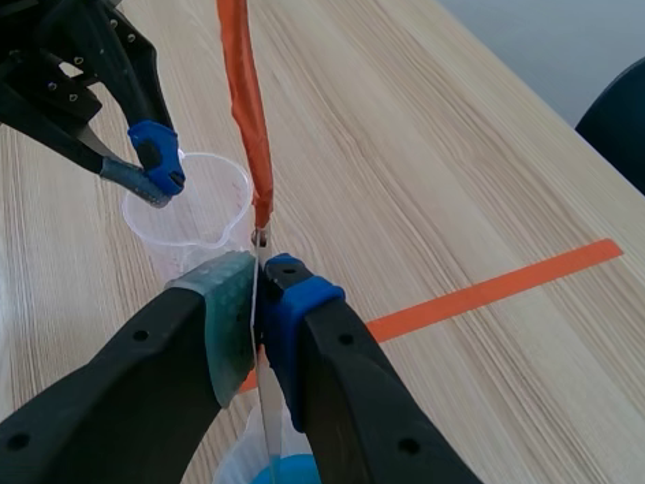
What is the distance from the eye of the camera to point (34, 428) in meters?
0.064

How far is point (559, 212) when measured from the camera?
489mm

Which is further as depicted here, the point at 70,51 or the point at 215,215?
the point at 215,215

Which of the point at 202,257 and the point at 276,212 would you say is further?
the point at 276,212

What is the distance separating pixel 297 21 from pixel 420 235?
375 millimetres

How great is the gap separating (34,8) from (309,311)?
0.233 metres

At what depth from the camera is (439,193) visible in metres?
0.506

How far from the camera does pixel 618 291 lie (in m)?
0.436

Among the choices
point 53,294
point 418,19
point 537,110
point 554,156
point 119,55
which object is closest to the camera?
point 119,55

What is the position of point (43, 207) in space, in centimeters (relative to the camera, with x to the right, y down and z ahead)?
(-26.7, -3.3, 50.4)

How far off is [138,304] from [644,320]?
1.326ft

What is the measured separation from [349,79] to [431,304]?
0.305m

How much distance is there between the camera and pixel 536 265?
45.3 centimetres

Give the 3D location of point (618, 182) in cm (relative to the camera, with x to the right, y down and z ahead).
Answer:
(27.9, -5.6, 51.0)

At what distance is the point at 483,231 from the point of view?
18.76 inches

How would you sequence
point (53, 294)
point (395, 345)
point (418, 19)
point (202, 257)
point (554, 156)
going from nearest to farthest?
point (202, 257) < point (395, 345) < point (53, 294) < point (554, 156) < point (418, 19)

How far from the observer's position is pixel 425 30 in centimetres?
67.7

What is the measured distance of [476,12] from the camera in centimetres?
96.8

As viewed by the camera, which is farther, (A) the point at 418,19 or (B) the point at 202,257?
(A) the point at 418,19

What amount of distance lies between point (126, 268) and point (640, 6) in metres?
0.839

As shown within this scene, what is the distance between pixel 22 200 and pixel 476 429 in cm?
45.5

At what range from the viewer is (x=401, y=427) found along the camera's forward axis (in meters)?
0.069

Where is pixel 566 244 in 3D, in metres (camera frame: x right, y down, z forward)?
(0.211, 0.002, 0.467)
